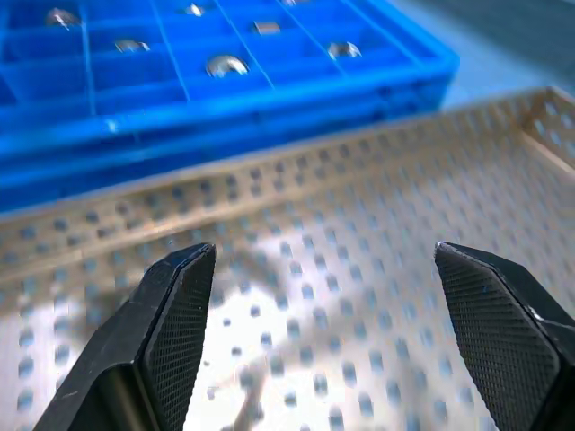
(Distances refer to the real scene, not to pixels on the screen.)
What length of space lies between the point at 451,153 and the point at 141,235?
0.22 m

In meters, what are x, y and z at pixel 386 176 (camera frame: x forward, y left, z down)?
(0.244, -0.071, -0.028)

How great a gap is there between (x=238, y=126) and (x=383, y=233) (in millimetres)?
107

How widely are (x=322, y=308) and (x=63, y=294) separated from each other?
131mm

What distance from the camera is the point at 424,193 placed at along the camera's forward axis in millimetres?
238

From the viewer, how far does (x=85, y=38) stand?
267 millimetres

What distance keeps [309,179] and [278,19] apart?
0.18 metres

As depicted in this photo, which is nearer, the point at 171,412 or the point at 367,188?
the point at 171,412

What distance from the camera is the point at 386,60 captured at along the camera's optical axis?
0.28 m

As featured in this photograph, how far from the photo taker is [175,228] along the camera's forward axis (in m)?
0.20

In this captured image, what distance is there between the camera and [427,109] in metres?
0.26

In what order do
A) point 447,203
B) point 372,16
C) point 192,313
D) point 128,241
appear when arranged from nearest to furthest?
1. point 192,313
2. point 128,241
3. point 447,203
4. point 372,16

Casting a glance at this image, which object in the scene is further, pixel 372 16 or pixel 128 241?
pixel 372 16

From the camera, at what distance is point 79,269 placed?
0.18 meters

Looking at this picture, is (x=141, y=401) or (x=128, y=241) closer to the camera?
(x=141, y=401)

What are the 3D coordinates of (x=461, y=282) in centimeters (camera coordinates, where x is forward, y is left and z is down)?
(8.7, -4.4, 1.6)

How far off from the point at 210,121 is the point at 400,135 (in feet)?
0.42

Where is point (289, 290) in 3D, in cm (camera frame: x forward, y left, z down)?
(18.7, -0.3, 3.9)

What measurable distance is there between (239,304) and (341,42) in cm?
24.4

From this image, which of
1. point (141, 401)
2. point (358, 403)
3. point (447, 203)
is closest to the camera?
point (141, 401)

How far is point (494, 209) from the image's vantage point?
23.3 cm

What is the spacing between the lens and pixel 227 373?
159mm

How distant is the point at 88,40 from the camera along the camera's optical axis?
0.27 metres
